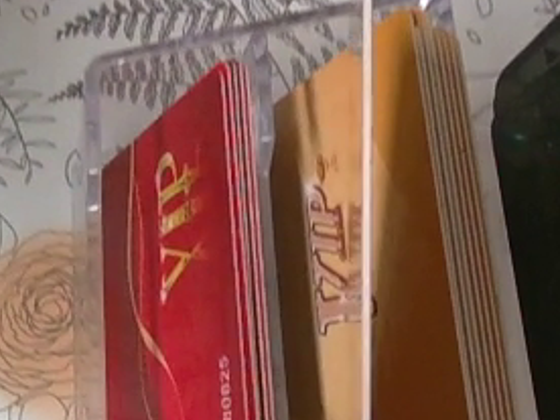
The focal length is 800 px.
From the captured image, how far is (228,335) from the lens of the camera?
0.133 m

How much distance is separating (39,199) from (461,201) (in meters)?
0.114

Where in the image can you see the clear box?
[94,210]

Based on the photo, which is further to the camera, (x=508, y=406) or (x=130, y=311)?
(x=130, y=311)

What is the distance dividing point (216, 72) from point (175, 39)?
5.9cm

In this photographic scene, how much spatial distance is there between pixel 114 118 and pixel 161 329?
71 millimetres

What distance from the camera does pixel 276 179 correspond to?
0.156 meters

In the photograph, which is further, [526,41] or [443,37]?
[526,41]

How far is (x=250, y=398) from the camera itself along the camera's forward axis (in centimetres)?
12.7

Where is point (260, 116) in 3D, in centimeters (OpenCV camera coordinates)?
(-0.3, -1.6, 14.3)

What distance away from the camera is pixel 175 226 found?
0.501ft

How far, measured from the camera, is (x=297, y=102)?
0.155 m

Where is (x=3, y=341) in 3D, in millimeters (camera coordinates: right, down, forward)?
(-63, 30, 185)

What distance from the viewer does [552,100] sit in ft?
0.443

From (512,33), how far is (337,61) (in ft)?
0.243

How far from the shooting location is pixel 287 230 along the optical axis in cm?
15.0

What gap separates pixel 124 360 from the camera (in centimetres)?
16.0

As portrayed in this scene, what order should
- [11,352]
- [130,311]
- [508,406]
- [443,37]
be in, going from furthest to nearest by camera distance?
1. [11,352]
2. [130,311]
3. [443,37]
4. [508,406]
